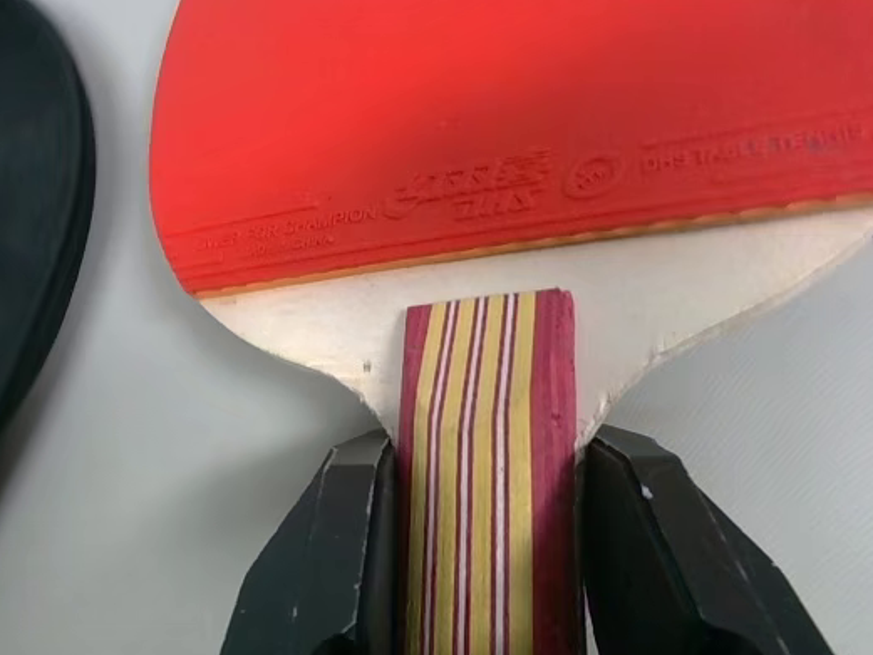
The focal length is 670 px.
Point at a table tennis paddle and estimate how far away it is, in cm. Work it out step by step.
Position in the image: (382, 144)
Opposite edges: (170, 260), (840, 260)
Size in the image = 840 - 170 = 670 px
Physical size ~ 10.4 cm
Distance = focal length * physical size / size in the image = 670 * 10.4 / 670 = 10.4 cm
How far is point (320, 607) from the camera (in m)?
0.062
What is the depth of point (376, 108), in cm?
11.3
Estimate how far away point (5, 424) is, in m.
0.129
